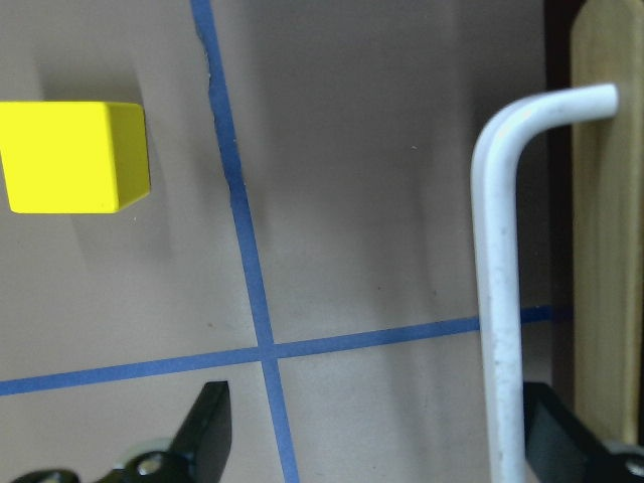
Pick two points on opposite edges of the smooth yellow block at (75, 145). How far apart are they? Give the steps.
Actual span ≈ 4.9 cm
Edges: (75, 101), (75, 213)
Span in the image = 213 − 101 = 112 px
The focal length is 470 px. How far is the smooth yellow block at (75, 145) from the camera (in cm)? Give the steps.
Distance = focal length × actual span / span in the image = 470 × 4.9 / 112 = 20.6 cm
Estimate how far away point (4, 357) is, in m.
0.28
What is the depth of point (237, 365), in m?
0.29
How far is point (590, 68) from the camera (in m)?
0.16
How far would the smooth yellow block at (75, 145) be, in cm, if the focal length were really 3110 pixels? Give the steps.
Distance = focal length × actual span / span in the image = 3110 × 4.9 / 112 = 136.1 cm
